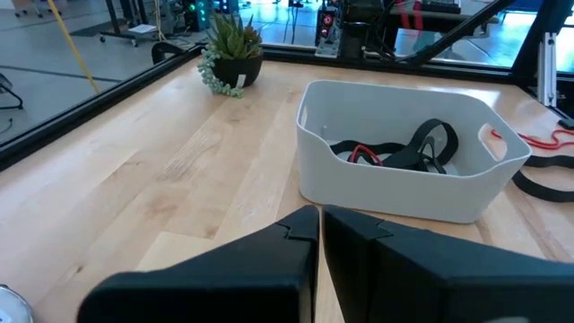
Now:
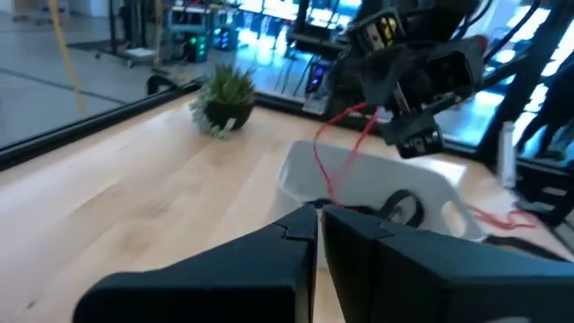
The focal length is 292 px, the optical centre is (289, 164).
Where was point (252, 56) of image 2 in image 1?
[255, 14]
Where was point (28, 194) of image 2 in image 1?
[57, 172]
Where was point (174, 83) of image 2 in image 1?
[178, 48]
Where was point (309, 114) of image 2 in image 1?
[323, 59]
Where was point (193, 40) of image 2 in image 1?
[192, 7]
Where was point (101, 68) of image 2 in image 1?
[108, 51]
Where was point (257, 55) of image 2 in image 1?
[261, 11]
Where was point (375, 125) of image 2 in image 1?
[395, 60]
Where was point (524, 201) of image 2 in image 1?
[568, 119]
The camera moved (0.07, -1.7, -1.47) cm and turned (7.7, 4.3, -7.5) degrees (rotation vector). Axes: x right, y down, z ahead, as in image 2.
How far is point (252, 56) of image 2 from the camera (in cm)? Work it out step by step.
Match in image 1: (255, 14)
Lens distortion: small
Corrected for the turn = (255, 14) rotated by (-7.7, -4.3, 7.5) degrees = (252, 55)
Parallax in y = 55 - 56 = -1 px, too small to triangulate
Depth ≈ 431.6 cm
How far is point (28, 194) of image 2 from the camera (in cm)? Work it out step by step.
Match in image 1: (57, 172)
Lens distortion: small
Corrected for the turn = (57, 172) rotated by (-7.7, -4.3, 7.5) degrees = (16, 179)
Parallax in y = 179 - 194 = -15 px
Pixels from centre = 179 - 164 = 15 px
Depth = (focal length × move down - pixels from centre × move ahead) / parallax = (292 × (-1.7) - 15 × (-1.47)) / (-15) = (-496.4 - (-22.05)) / (-15) = -474.35 / (-15) = 31.6 cm
